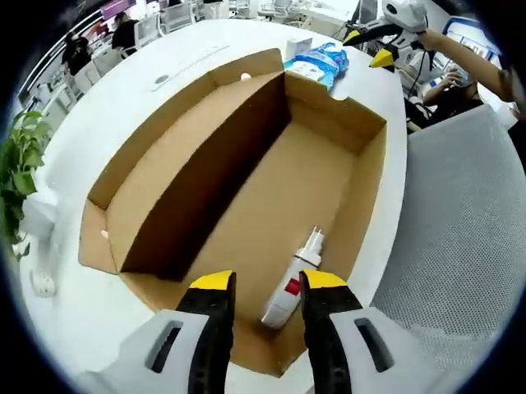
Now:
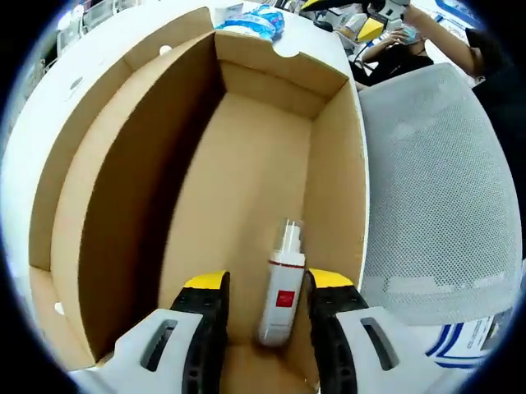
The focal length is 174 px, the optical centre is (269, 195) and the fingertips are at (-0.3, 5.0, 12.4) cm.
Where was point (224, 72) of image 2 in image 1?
[290, 104]
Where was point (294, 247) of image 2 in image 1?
[315, 249]
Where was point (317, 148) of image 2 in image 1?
[355, 179]
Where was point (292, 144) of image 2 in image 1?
[335, 172]
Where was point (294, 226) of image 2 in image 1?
[319, 233]
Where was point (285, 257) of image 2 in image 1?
[305, 254]
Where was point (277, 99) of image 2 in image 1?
[329, 133]
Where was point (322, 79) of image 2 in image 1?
[363, 121]
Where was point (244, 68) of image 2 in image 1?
[305, 104]
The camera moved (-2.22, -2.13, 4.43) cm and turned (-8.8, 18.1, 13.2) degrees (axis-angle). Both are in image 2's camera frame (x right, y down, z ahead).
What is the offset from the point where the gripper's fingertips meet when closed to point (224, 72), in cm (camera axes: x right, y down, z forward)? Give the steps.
In image 1: (290, 104)
Lens distortion: too large to triangulate
Estimated depth ≈ 15.9 cm
Right of the camera ≈ -5.1 cm
Down from the camera ≈ -14.1 cm
From the fingertips = (right, down, depth) − fingertips = (-5.1, -14.1, 15.9) − (-0.3, 5.0, 12.4) = (-4.8, -19.1, 3.5) cm
Between the fingers? no
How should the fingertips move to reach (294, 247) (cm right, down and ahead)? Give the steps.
In image 1: (315, 249)
Lens distortion: small
With the camera's turn undone = (315, 249) rotated by (8.8, -18.1, -13.2) degrees = (266, 214)
Disparity in y = 214 − 247 = -33 px
Pixels from centre = 214 − 195 = 19 px
Depth = (focal length × move down − pixels from centre × move ahead) / disparity = (174 × (-2.13) − 19 × 4.43) / (-33) = (-370.62 − 84.17) / (-33) = -454.79 / (-33) = 13.8 cm
Right of the camera ≈ 2.1 cm
Down from the camera ≈ 4.3 cm
From the fingertips = (right, down, depth) − fingertips = (2.1, 4.3, 13.8) − (-0.3, 5.0, 12.4) = (2.4, -0.7, 1.4) cm
Between the fingers? maybe
